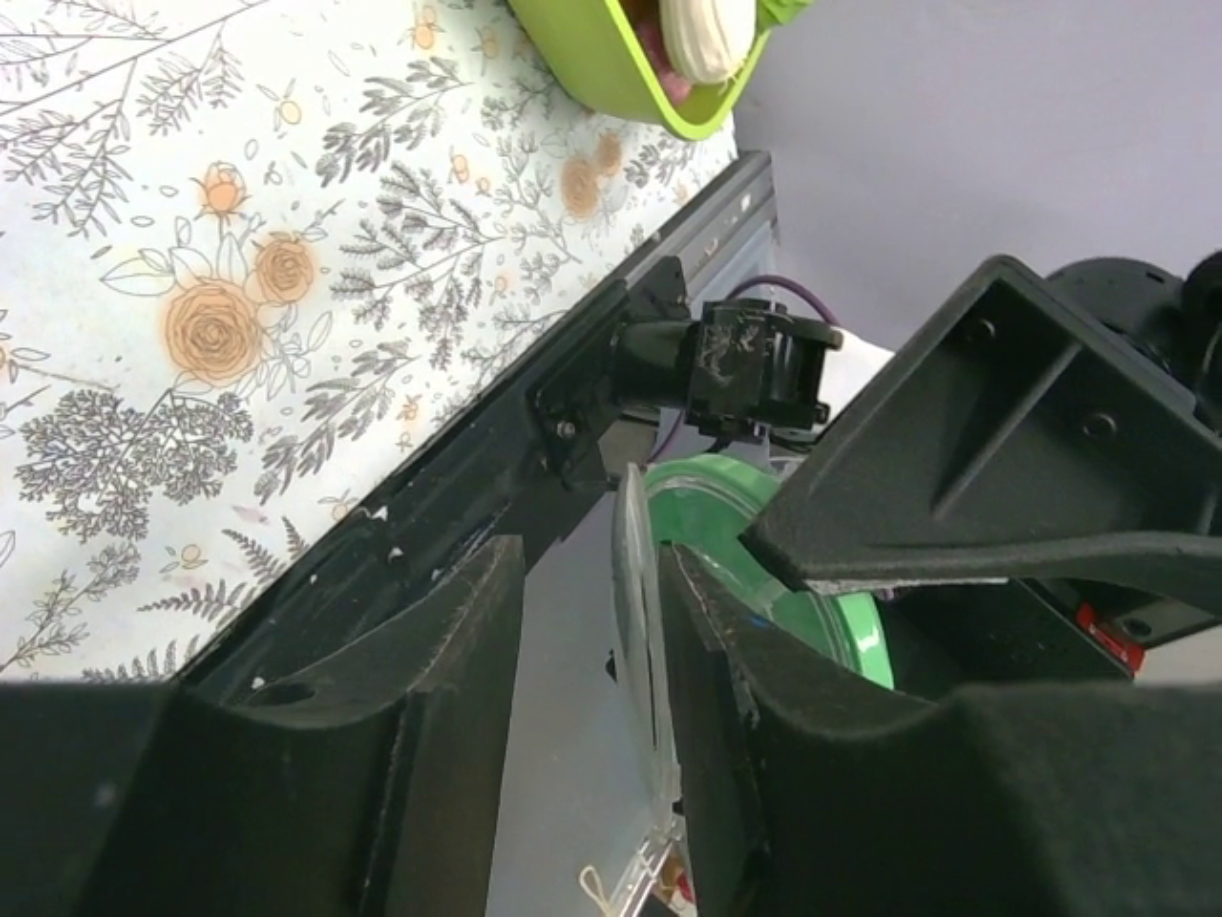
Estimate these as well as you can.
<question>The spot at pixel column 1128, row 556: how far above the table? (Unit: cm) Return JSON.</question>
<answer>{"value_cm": 30.6}</answer>
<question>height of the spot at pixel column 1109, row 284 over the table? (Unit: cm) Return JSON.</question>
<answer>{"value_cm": 29.4}</answer>
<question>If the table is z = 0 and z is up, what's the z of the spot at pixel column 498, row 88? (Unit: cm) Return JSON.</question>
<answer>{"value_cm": 0.0}</answer>
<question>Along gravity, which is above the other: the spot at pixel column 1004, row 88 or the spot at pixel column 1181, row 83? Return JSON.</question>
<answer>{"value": "spot at pixel column 1181, row 83"}</answer>
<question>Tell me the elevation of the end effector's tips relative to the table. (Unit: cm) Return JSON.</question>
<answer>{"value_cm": 21.7}</answer>
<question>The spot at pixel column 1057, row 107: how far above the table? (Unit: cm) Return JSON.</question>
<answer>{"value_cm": 23.7}</answer>
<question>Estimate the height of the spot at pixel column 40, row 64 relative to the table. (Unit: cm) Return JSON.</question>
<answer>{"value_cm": 0.0}</answer>
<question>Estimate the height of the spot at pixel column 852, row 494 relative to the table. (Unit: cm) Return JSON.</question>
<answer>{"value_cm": 26.3}</answer>
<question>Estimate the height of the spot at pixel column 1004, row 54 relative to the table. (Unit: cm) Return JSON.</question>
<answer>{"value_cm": 19.9}</answer>
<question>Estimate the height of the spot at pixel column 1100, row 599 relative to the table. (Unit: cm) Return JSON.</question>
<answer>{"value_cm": 30.6}</answer>
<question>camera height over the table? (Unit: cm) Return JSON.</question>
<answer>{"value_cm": 29.7}</answer>
